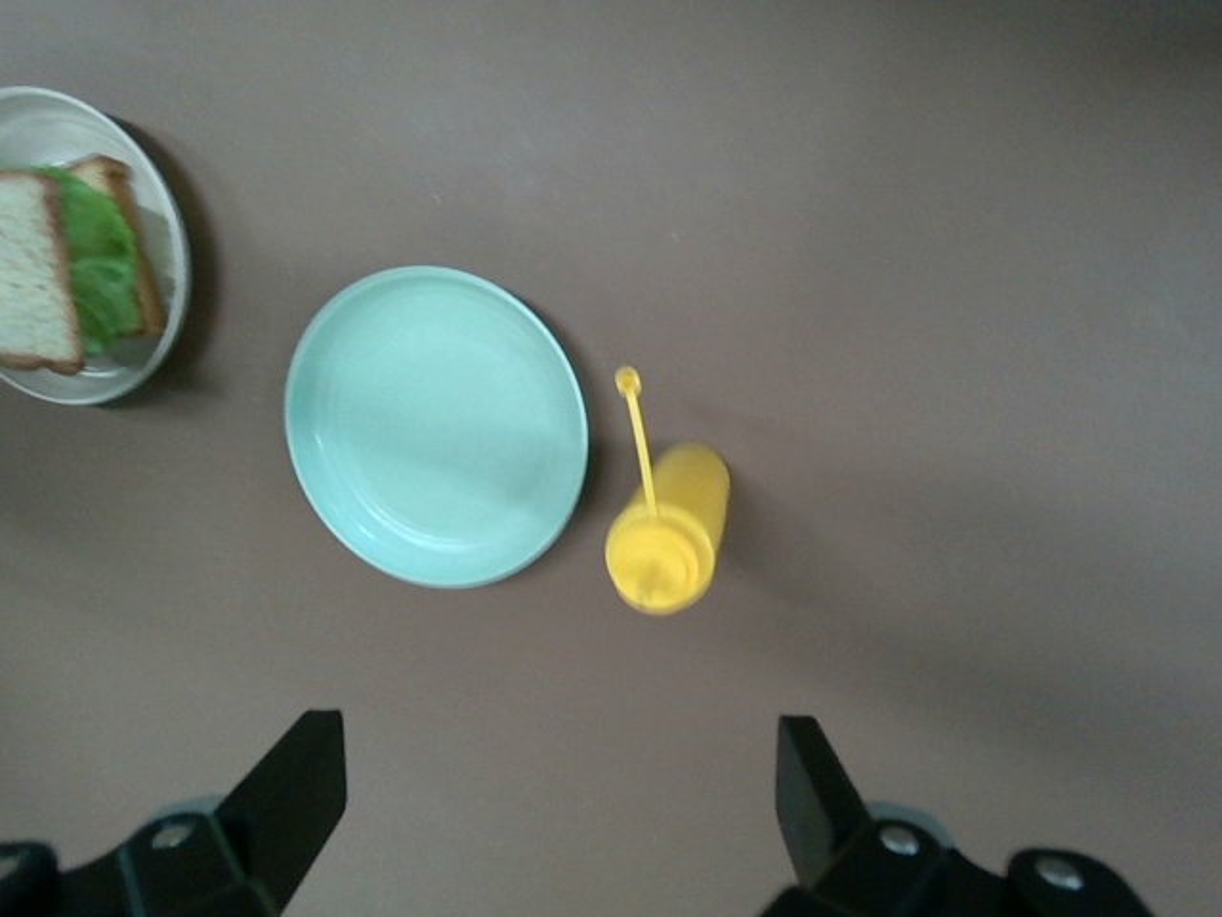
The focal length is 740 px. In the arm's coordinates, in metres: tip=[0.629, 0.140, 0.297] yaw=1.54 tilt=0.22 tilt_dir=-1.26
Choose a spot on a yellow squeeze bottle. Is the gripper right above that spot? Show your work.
Yellow squeeze bottle: at (663, 539)
Where the gripper would land: (660, 537)
Error right in the picture ≈ 0.001 m
Error up in the picture ≈ -0.001 m
Picture right, in the arm's axes = (cos(yaw), sin(yaw)) = (cos(1.54), sin(1.54)) = (0.031, 1.000)
Picture up, in the arm's axes = (-sin(yaw), cos(yaw)) = (-1.000, 0.031)
Move = error right * picture right + error up * picture up = 0.001 * (0.031, 1.000) + (-0.001) * (-1.000, 0.031) = (0.001, 0.001) m
New position = tip + move = (0.629, 0.140) + (0.001, 0.001) = (0.630, 0.141) m
Distance to move = sqrt(0.001^2 + 0.001^2) = 0.001 m
Lined up (within 0.02 m)? 0.001 < 0.02, so yes
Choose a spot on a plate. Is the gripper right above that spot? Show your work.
Plate: at (440, 434)
Where the gripper would land: (660, 537)
Error right in the picture ≈ -0.160 m
Error up in the picture ≈ 0.019 m
Picture right, in the arm's axes = (cos(yaw), sin(yaw)) = (cos(1.54), sin(1.54)) = (0.031, 1.000)
Picture up, in the arm's axes = (-sin(yaw), cos(yaw)) = (-1.000, 0.031)
Move = error right * picture right + error up * picture up = -0.160 * (0.031, 1.000) + 0.019 * (-1.000, 0.031) = (-0.024, -0.159) m
New position = tip + move = (0.629, 0.140) + (-0.024, -0.159) = (0.605, -0.019) m
Distance to move = sqrt((-0.024)^2 + (-0.159)^2) = 0.161 m
Lined up (within 0.02 m)? 0.161 >= 0.02, so no
